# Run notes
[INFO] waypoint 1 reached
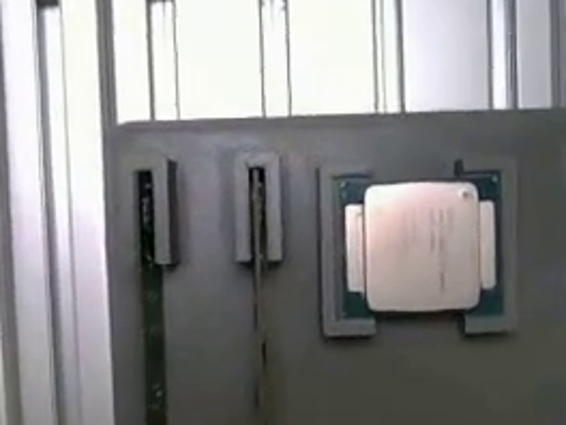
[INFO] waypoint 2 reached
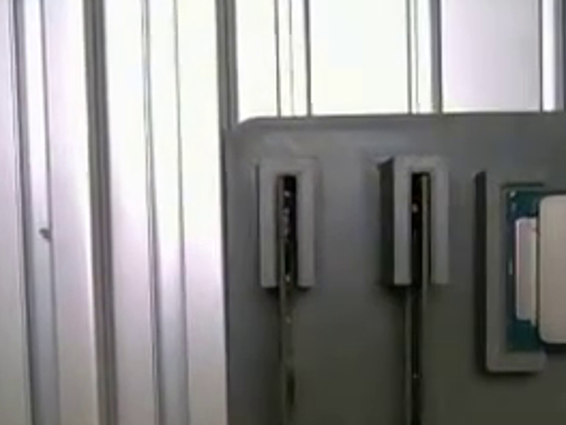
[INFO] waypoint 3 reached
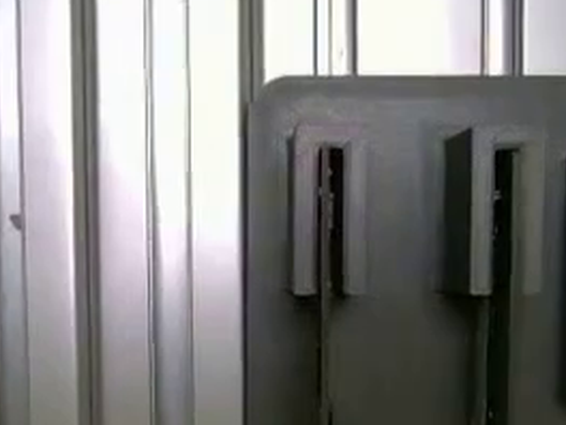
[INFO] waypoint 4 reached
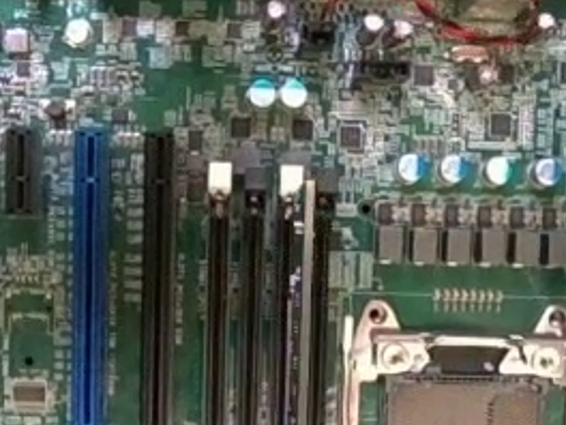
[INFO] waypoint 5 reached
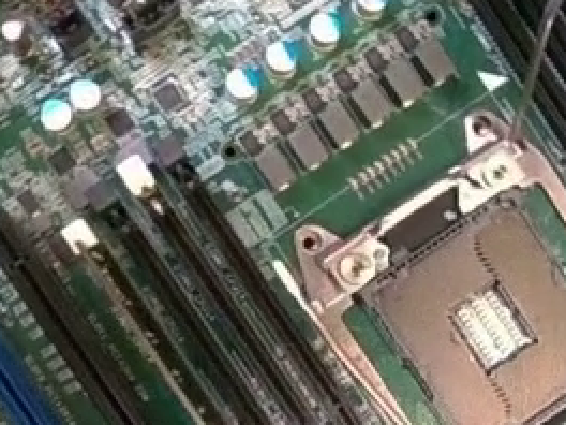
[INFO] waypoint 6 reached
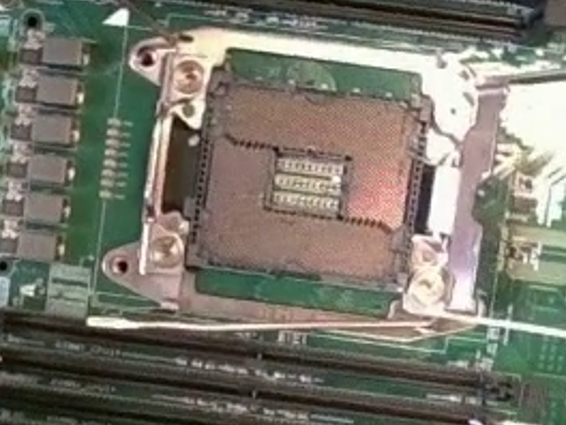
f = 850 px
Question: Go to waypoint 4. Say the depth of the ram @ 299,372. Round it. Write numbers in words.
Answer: twenty-five centimetres

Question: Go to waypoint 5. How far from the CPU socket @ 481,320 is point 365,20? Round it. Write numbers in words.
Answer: nine centimetres

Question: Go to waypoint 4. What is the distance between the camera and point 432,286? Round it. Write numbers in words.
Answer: twenty-six centimetres

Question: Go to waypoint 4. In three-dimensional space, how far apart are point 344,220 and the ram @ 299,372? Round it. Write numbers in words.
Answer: five centimetres

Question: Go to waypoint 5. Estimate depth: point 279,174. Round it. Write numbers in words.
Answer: twenty-three centimetres

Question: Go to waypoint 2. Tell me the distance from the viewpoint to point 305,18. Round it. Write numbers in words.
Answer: twenty-seven centimetres

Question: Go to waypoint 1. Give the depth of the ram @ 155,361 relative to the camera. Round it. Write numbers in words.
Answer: twenty-nine centimetres

